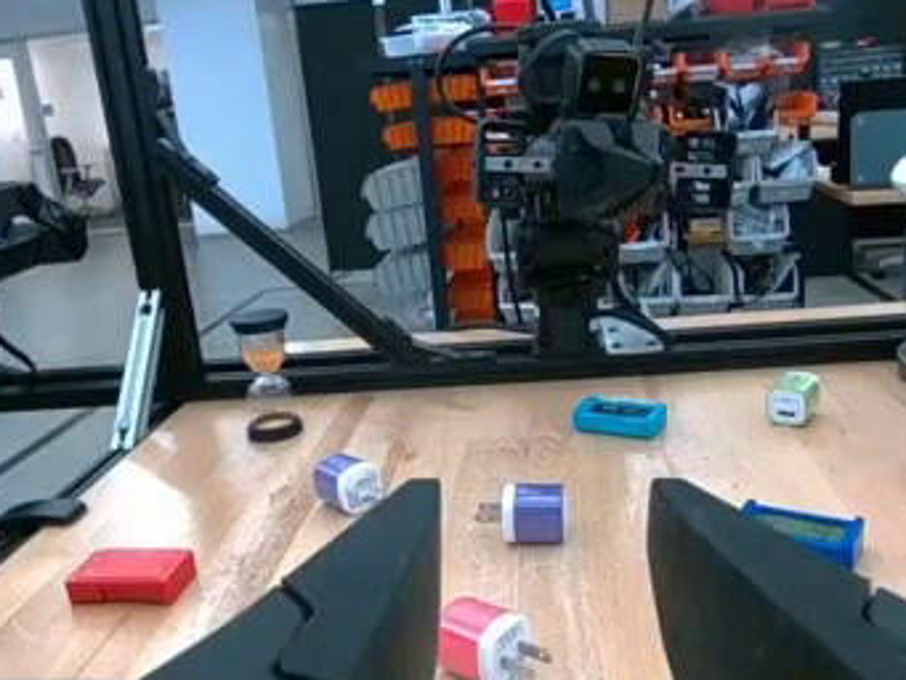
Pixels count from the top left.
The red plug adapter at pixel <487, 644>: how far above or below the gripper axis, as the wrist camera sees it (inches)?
Down: 7.3 in.
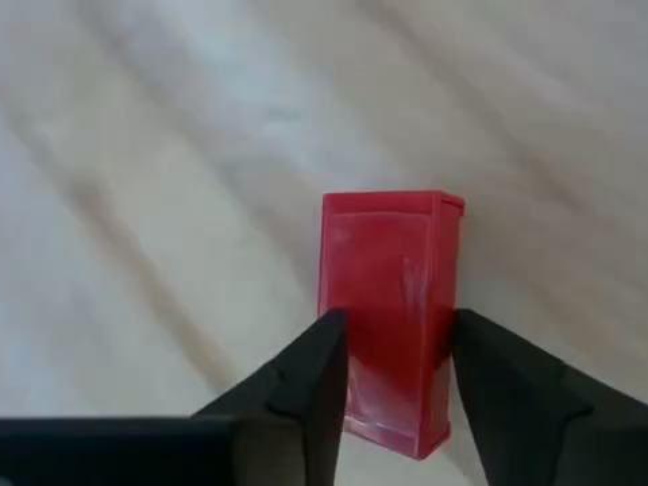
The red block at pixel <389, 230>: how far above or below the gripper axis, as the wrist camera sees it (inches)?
Up: 1.0 in.
